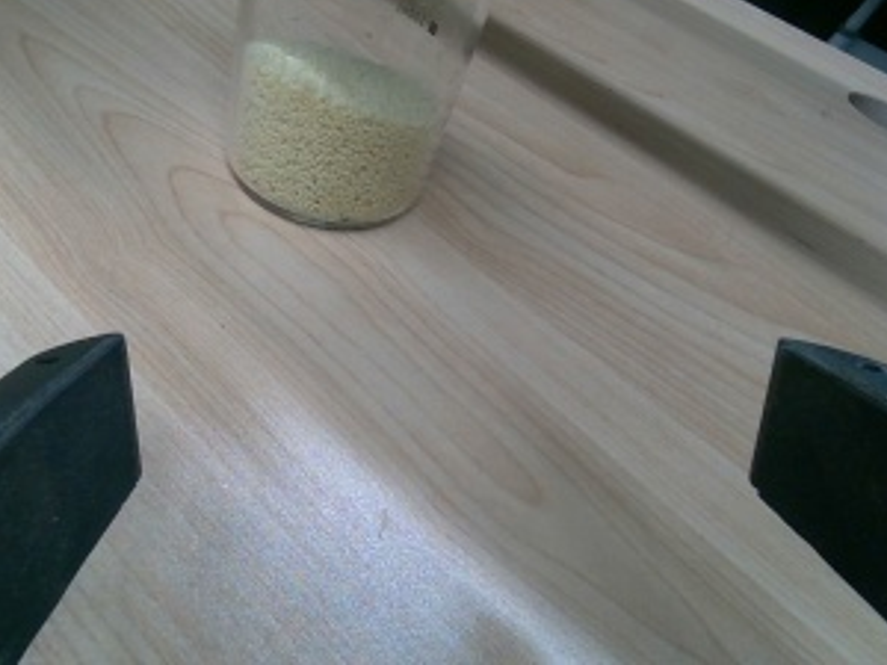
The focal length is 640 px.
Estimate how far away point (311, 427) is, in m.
0.131
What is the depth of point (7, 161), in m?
0.159
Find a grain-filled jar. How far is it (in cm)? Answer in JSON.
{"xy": [359, 22], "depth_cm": 13.3}
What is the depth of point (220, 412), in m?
0.127
